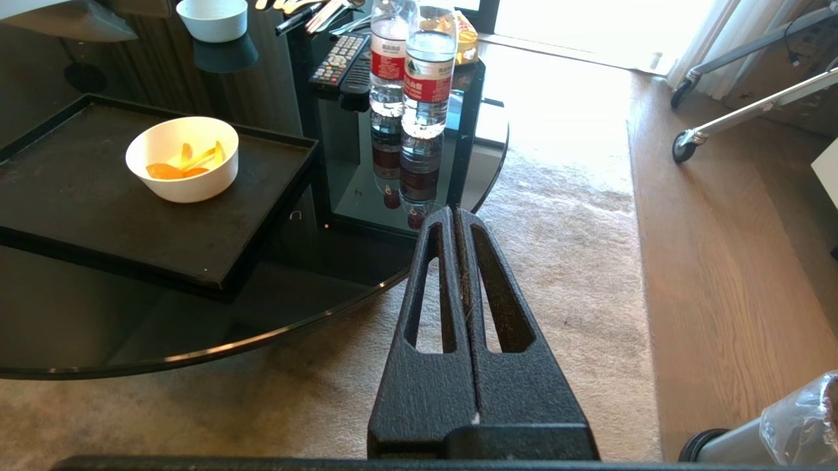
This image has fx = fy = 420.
The width of the white bowl at <155, 146> is 12.1 cm.
